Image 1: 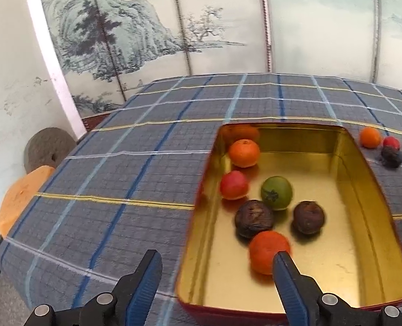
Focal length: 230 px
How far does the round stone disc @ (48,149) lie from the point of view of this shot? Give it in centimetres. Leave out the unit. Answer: 134.7
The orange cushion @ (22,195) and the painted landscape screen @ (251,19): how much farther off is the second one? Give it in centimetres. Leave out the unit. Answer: 16.8
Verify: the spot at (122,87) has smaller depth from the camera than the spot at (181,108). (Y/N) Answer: N.
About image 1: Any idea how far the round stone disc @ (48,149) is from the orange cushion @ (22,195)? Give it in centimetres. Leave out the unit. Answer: 81.3
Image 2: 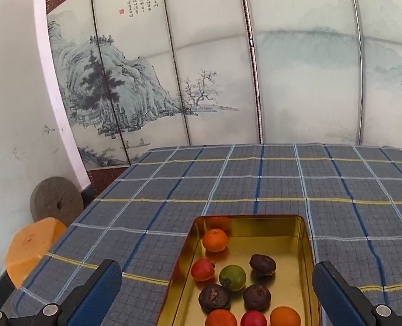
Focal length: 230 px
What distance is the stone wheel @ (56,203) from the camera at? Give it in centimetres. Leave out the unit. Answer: 143.8
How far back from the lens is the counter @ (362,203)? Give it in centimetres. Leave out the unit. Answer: 37.6
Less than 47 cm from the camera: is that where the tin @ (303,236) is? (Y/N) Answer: Y.
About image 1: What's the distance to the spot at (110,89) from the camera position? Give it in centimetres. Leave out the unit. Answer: 143.0
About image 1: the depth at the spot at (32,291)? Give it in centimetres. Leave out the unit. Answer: 19.0
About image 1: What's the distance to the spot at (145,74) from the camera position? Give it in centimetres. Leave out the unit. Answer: 130.5
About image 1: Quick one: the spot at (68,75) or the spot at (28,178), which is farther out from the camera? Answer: spot at (68,75)
